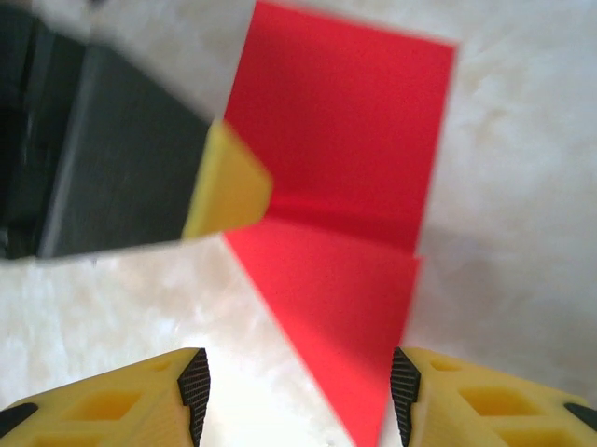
### Can you tell how far the sheet @ (346, 159) is from the camera? (Unit: mm) Roughly is fine. Return JSON.
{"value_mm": 183}

### Determine whether the point at (196, 75) is located at a distance greater than 330 millimeters from the camera. Return JSON.
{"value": false}

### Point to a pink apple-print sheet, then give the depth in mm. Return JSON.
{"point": null, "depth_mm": null}

### Which one is closer up, the point at (58, 136) or the point at (291, 115)? Return JSON.
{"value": "point at (58, 136)"}

